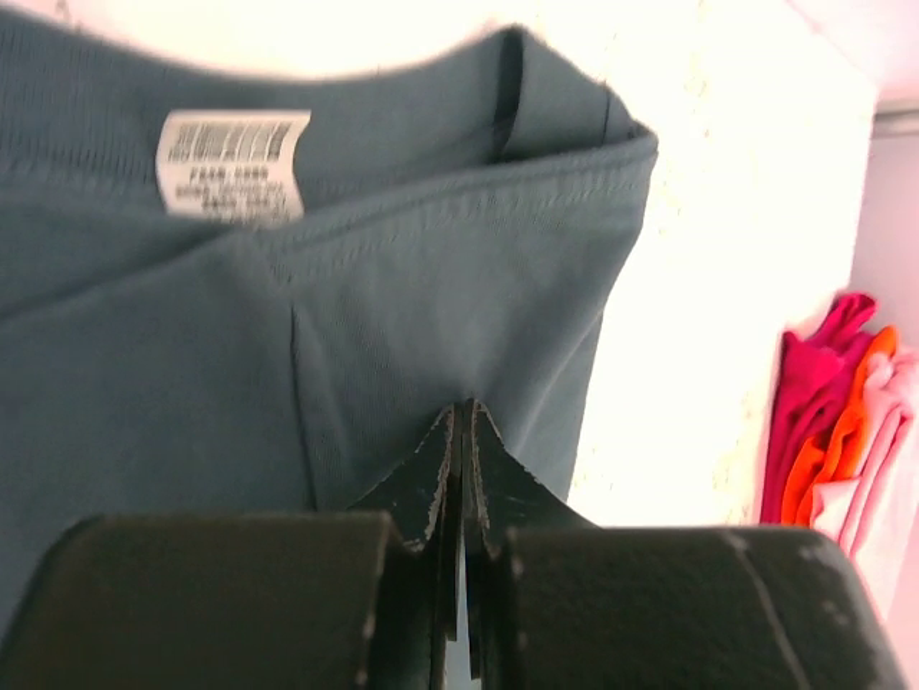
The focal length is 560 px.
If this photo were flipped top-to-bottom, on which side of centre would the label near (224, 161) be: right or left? left
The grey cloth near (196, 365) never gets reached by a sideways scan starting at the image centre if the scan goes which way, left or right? right
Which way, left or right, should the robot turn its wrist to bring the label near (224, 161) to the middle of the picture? left
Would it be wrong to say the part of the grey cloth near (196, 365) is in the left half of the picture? no
